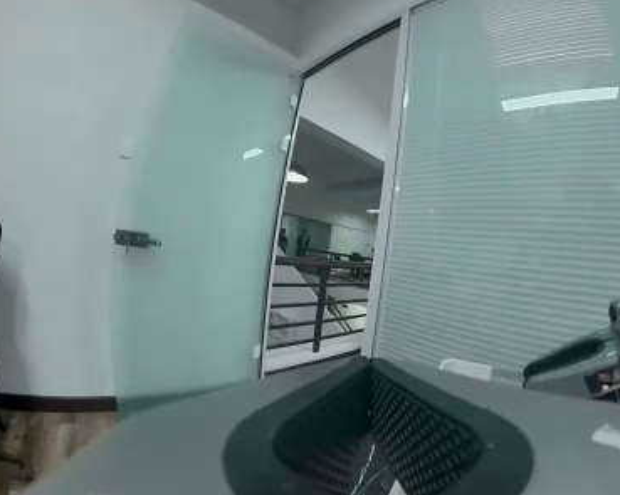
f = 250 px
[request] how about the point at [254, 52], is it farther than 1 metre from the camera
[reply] yes
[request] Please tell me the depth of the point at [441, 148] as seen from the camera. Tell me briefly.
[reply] About 0.8 metres.
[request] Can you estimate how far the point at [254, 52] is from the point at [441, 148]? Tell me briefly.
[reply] Looks like 1.5 metres.
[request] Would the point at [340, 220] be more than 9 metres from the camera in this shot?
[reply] no
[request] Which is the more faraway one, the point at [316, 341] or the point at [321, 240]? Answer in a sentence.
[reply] The farther one is the point at [321, 240].
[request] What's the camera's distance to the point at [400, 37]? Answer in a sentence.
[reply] It's roughly 1.0 metres from the lens.
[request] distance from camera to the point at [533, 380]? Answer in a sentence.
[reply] Its depth is about 0.2 metres.
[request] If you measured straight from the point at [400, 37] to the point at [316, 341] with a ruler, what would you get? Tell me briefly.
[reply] Just about 2.5 metres.
